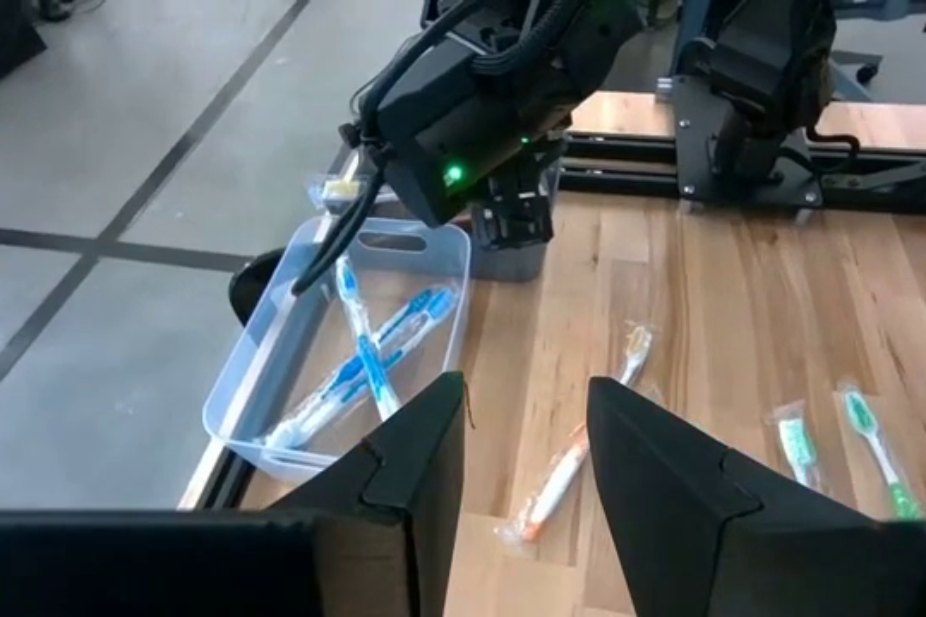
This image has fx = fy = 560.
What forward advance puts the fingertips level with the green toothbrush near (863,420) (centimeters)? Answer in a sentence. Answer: To be level with the green toothbrush near (863,420), the gripper must still advance 24.2 centimeters.
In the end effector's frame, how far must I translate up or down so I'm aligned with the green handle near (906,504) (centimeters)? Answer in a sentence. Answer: For the arm to point straight at the green handle near (906,504), its up/down shift in the gripper's frame is 17.9 centimeters down.
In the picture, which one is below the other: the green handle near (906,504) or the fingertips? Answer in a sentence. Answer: In the picture, the green handle near (906,504) is below the fingertips.
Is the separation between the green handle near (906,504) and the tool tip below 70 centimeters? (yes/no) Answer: yes
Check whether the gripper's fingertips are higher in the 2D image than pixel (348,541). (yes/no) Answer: Yes.
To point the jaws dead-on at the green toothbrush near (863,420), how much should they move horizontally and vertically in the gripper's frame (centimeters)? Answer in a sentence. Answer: In the gripper frame, pointing the fingers straight at the green toothbrush near (863,420) calls for a shift of 25.8 centimeters to the right and 14.8 centimeters down.
